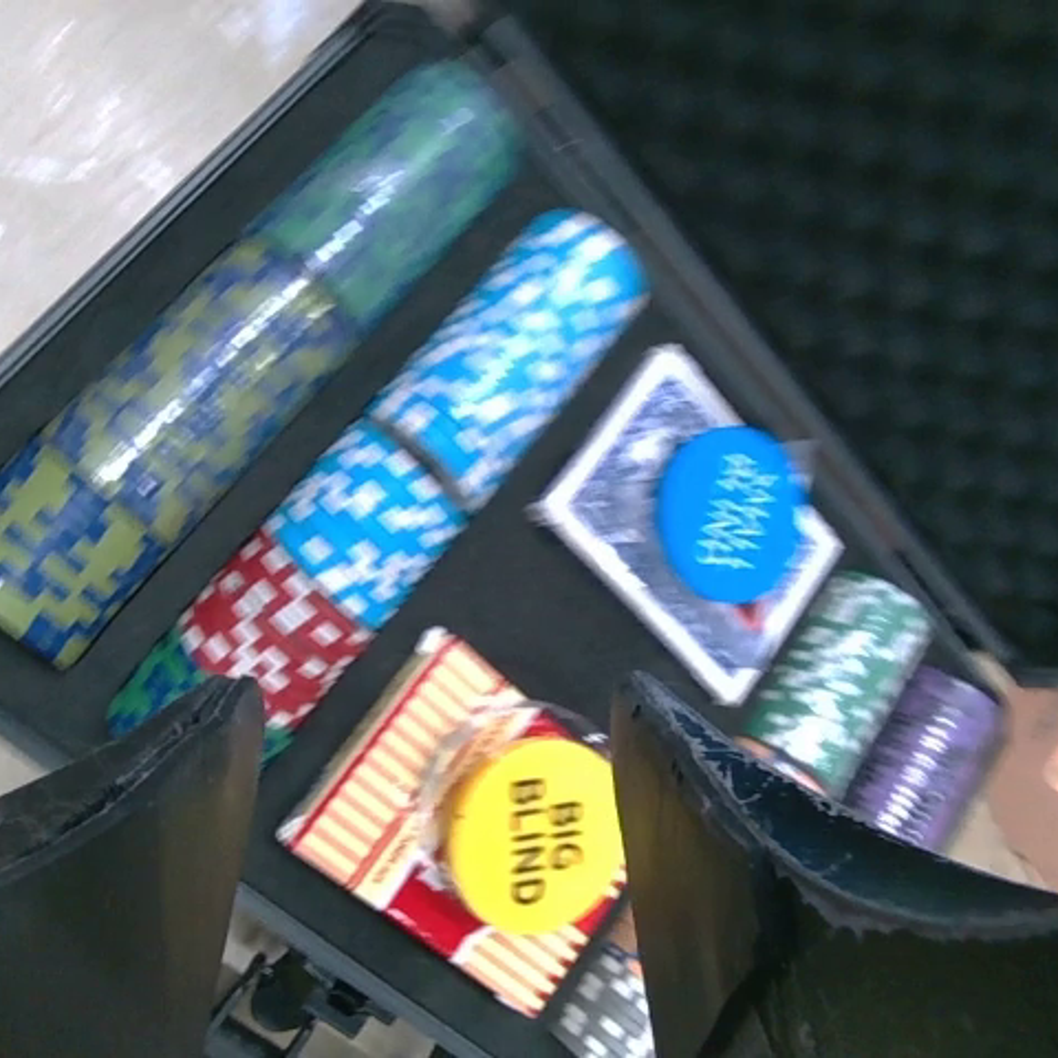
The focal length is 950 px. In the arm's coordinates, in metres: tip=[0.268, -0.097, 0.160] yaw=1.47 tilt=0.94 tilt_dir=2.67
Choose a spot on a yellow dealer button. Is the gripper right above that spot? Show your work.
Yellow dealer button: pixel (530, 847)
Where the gripper would land: (289, 649)
Error right in the picture ≈ 0.059 m
Error up in the picture ≈ -0.050 m
Picture right, in the arm's axes = (cos(yaw), sin(yaw)) = (cos(1.47), sin(1.47)) = (0.101, 0.995)
Picture up, in the arm's axes = (-sin(yaw), cos(yaw)) = (-0.995, 0.101)
Move = error right × picture right + error up × picture up = 0.059 × (0.101, 0.995) + (-0.050) × (-0.995, 0.101) = (0.056, 0.054) m
New position = tip + move = (0.268, -0.097) + (0.056, 0.054) = (0.324, -0.043) m
Length of the move = √(0.056² + 0.054²) = 0.078 m
Lined up (within 0.02 m)? 0.078 ≥ 0.02, so no
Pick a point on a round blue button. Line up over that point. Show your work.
Round blue button: pixel (726, 490)
Where the gripper would land: (289, 649)
Error right in the picture ≈ 0.119 m
Error up in the picture ≈ 0.041 m
Picture right, in the arm's axes = (cos(yaw), sin(yaw)) = (cos(1.47), sin(1.47)) = (0.101, 0.995)
Picture up, in the arm's axes = (-sin(yaw), cos(yaw)) = (-0.995, 0.101)
Move = error right × picture right + error up × picture up = 0.119 × (0.101, 0.995) + 0.041 × (-0.995, 0.101) = (-0.029, 0.123) m
New position = tip + move = (0.268, -0.097) + (-0.029, 0.123) = (0.239, 0.026) m
Length of the move = √((-0.029)² + 0.123²) = 0.126 m
Lined up already (within 0.02 m)? 0.126 ≥ 0.02, so no
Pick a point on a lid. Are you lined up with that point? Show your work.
Lid: pixel (1037, 214)
Where the gripper would land: (289, 649)
Error right in the picture ≈ 0.222 m
Error up in the picture ≈ 0.129 m
Picture right, in the arm's axes = (cos(yaw), sin(yaw)) = (cos(1.47), sin(1.47)) = (0.101, 0.995)
Picture up, in the arm's axes = (-sin(yaw), cos(yaw)) = (-0.995, 0.101)
Move = error right × picture right + error up × picture up = 0.222 × (0.101, 0.995) + 0.129 × (-0.995, 0.101) = (-0.106, 0.234) m
New position = tip + move = (0.268, -0.097) + (-0.106, 0.234) = (0.162, 0.137) m
Length of the move = √((-0.106)² + 0.234²) = 0.257 m
Lined up (within 0.02 m)? 0.257 ≥ 0.02, so no
